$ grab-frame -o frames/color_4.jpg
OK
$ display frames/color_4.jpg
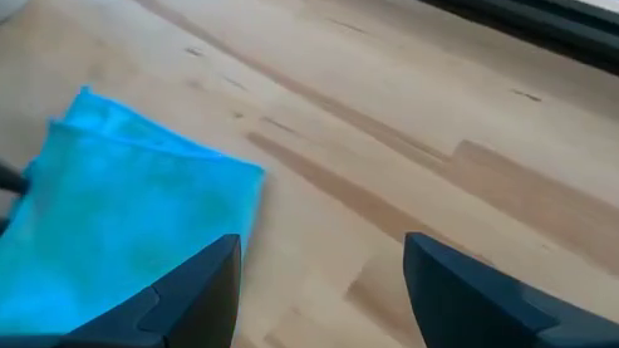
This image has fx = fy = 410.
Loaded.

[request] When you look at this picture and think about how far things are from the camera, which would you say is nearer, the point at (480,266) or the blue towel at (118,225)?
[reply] the point at (480,266)
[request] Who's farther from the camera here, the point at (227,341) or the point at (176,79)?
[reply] the point at (176,79)
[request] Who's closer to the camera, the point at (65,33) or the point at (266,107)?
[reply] the point at (266,107)
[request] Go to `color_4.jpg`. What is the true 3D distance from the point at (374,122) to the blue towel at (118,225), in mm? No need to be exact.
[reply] 189 millimetres
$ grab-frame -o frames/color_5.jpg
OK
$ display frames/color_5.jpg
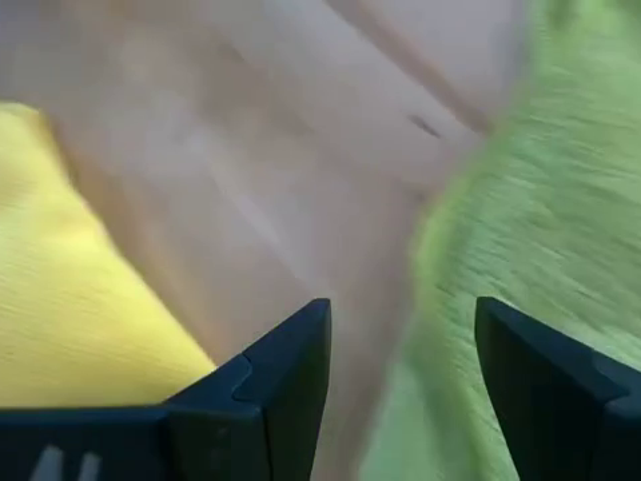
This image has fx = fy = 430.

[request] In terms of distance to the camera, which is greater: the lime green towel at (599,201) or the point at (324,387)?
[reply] the lime green towel at (599,201)
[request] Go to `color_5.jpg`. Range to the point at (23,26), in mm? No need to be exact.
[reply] 234 millimetres
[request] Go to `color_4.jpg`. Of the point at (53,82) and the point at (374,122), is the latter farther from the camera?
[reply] no
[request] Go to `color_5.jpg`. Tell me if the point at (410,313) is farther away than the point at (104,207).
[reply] no
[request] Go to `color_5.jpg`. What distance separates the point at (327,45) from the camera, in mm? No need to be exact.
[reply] 187 millimetres
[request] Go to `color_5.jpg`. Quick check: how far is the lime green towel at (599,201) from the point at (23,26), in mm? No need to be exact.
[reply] 280 millimetres
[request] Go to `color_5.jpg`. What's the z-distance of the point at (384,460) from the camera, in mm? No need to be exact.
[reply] 141 millimetres
